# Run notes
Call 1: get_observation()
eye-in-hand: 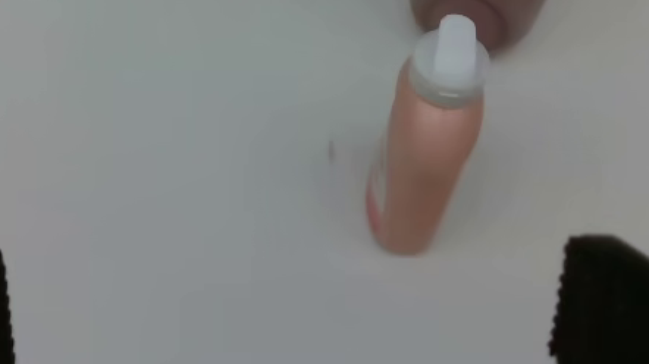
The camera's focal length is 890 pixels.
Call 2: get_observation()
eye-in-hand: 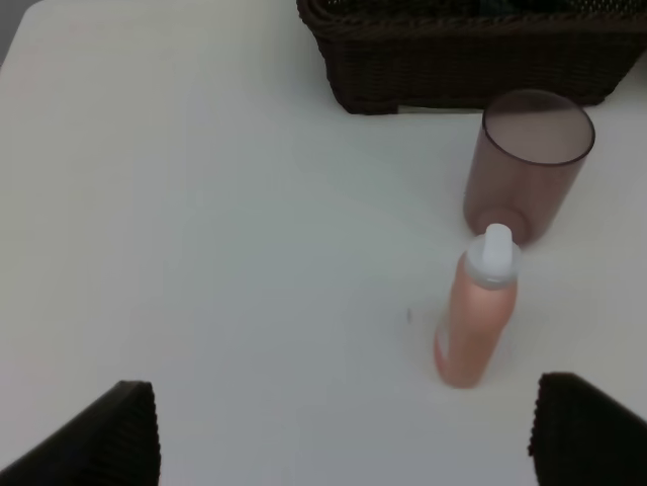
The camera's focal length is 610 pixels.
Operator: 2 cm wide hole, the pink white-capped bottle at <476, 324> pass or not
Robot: Nope.
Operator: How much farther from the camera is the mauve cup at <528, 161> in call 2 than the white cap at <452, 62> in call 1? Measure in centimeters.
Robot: 5.4
